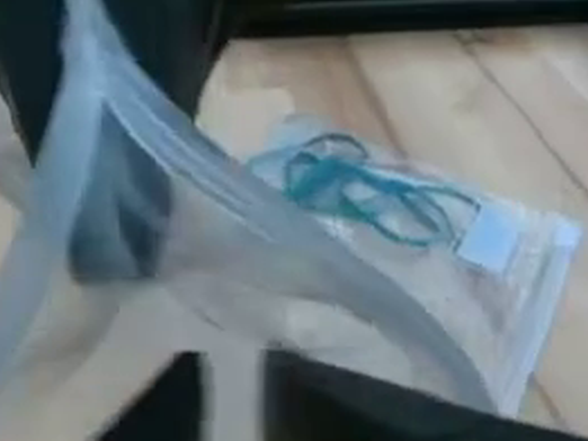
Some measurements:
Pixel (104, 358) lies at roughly 0.274 metres from the camera.
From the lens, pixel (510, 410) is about 0.290 metres away.
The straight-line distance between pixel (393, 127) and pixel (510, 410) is 0.181 metres.
